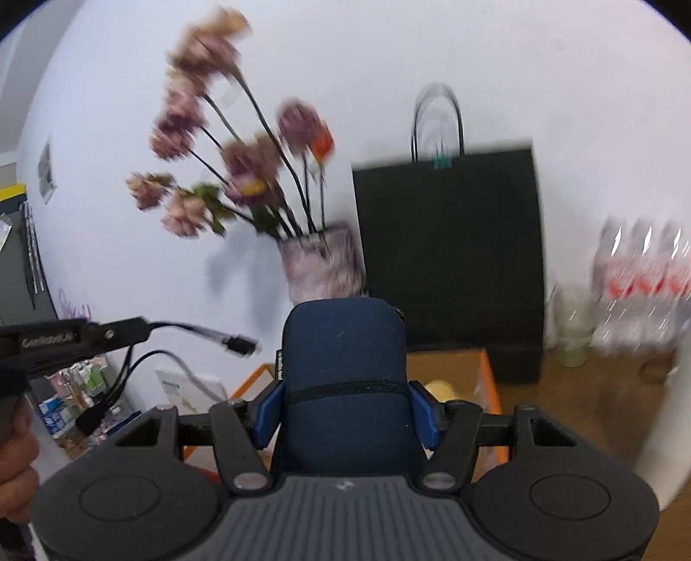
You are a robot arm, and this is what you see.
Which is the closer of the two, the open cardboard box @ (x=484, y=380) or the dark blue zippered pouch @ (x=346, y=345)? the dark blue zippered pouch
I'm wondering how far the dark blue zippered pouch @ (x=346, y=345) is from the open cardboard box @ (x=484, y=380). 0.27 meters
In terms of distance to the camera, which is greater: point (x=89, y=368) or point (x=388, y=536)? point (x=89, y=368)
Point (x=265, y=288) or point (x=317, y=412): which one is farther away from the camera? point (x=265, y=288)
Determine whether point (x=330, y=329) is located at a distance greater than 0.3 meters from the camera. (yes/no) no
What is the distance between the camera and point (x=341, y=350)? 0.12 meters
